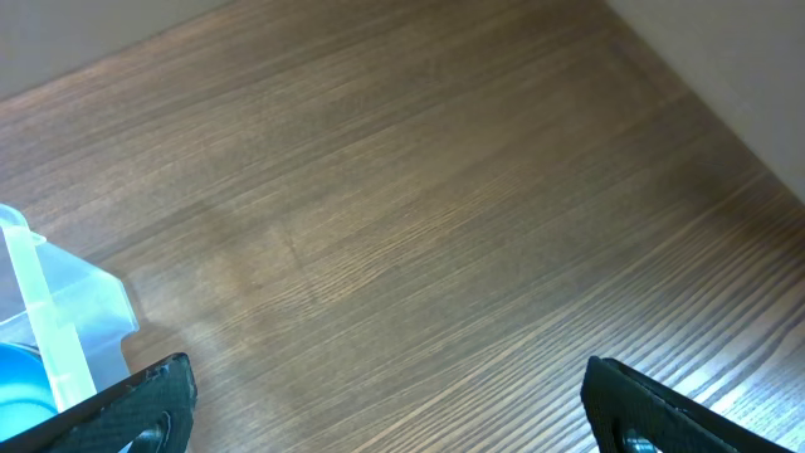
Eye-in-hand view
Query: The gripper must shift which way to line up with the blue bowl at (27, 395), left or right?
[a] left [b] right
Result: a
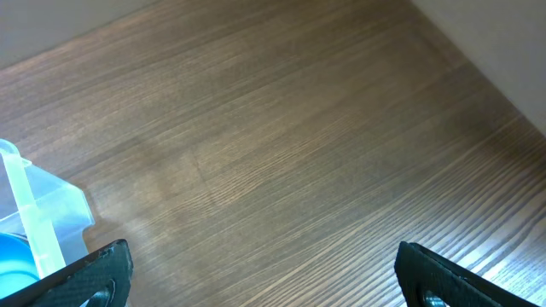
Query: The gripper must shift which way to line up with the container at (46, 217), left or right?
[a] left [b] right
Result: a
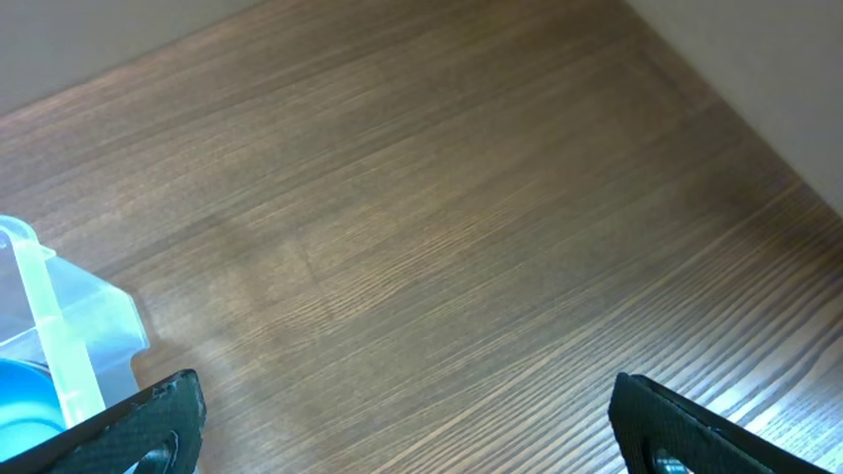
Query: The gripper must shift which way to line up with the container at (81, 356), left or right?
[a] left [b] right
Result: a
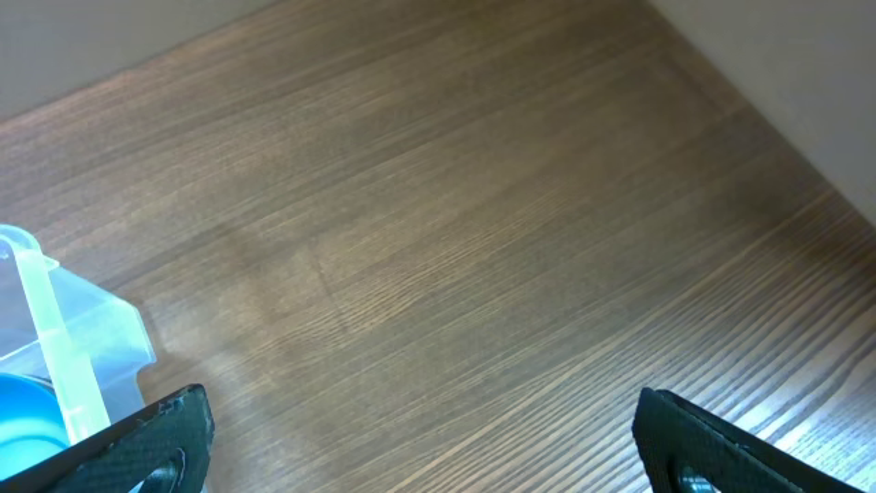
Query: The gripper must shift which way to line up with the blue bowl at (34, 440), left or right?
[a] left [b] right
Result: a
